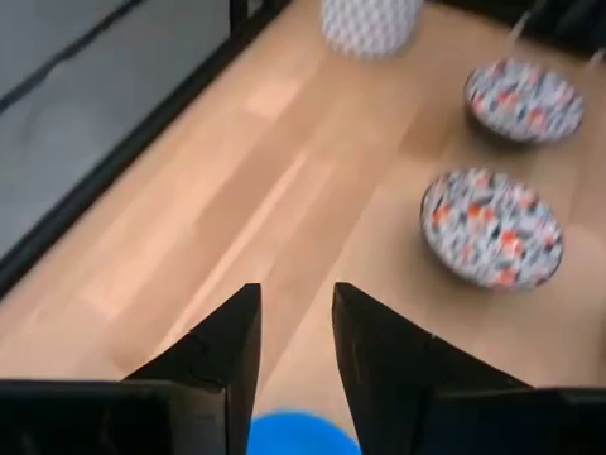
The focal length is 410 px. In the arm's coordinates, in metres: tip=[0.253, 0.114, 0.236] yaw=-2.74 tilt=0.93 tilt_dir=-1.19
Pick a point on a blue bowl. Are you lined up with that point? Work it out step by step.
Blue bowl: at (299, 436)
Where the gripper would land if lowered straight down: (263, 428)
Error right in the image ≈ 0.026 m
Error up in the image ≈ -0.005 m
Image right, in the arm's axes = (cos(yaw), sin(yaw)) = (cos(-2.74), sin(-2.74)) = (-0.920, -0.391)
Image up, in the arm's axes = (-sin(yaw), cos(yaw)) = (0.391, -0.920)
Move = error right * image right + error up * image up = 0.026 * (-0.920, -0.391) + (-0.005) * (0.391, -0.920) = (-0.026, -0.006) m
Goal = tip + move = (0.253, 0.114) + (-0.026, -0.006) = (0.227, 0.108) m
Length of the move = sqrt((-0.026)^2 + (-0.006)^2) = 0.027 m
Lined up (within 0.02 m)? 0.027 >= 0.02, so no
